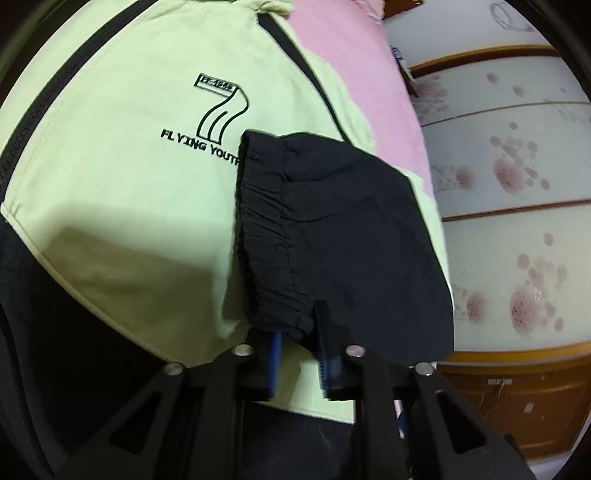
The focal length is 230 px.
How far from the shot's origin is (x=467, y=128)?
939 millimetres

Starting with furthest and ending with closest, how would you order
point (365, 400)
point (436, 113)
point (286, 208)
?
point (436, 113) > point (286, 208) > point (365, 400)

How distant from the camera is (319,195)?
0.460ft

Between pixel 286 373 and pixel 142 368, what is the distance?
0.077 meters

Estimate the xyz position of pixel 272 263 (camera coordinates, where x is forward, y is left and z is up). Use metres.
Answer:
(0.109, 0.011, -0.006)

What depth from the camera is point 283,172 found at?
129 millimetres

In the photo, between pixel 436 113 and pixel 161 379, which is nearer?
pixel 161 379

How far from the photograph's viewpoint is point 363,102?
233 mm

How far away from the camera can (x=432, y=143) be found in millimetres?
1113

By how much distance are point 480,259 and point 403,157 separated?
3.014 ft

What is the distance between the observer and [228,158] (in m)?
0.109

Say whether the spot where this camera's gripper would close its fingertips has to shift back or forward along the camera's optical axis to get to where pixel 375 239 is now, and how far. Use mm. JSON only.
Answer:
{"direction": "forward", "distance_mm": 38}

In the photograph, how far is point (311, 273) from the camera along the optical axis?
0.126 metres

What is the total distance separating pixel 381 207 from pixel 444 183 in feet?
3.934

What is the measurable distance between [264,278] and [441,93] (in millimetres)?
1841

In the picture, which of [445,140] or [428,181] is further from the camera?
[445,140]

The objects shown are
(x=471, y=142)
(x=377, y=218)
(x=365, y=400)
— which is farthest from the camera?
(x=471, y=142)

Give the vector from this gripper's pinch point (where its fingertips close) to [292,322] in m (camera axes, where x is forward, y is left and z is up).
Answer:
(-0.029, 0.001, 0.001)

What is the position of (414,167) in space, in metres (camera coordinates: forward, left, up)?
(0.357, -0.222, 0.153)

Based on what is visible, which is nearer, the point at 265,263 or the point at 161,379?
the point at 161,379

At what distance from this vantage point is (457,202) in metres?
0.971

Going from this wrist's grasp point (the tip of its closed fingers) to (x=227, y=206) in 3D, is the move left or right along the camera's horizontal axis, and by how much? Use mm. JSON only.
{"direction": "left", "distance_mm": 33}

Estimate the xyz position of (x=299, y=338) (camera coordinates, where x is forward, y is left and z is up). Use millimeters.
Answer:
(105, -2, -43)

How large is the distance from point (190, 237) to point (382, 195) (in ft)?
0.515

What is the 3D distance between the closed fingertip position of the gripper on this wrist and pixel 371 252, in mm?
73

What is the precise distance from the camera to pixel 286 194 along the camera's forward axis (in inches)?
5.01
